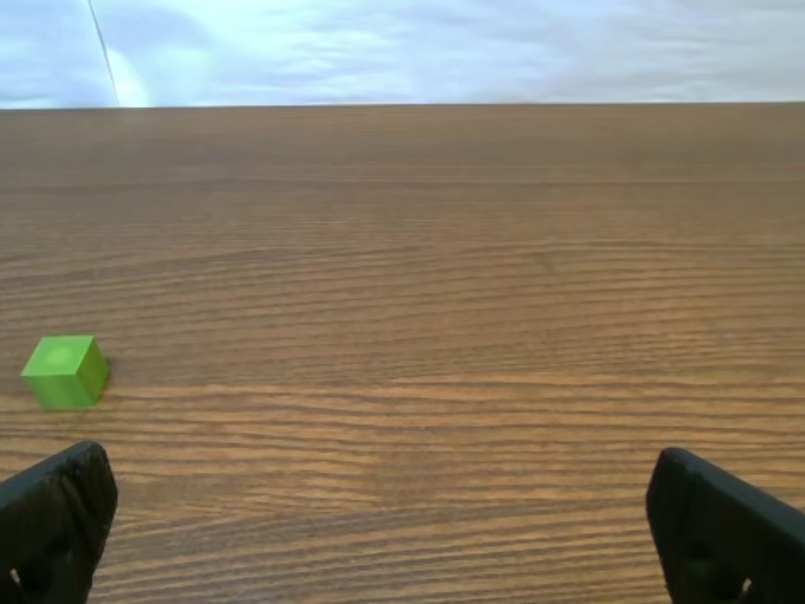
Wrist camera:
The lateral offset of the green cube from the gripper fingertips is 0.16 m left.
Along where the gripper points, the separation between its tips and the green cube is 0.14 m.
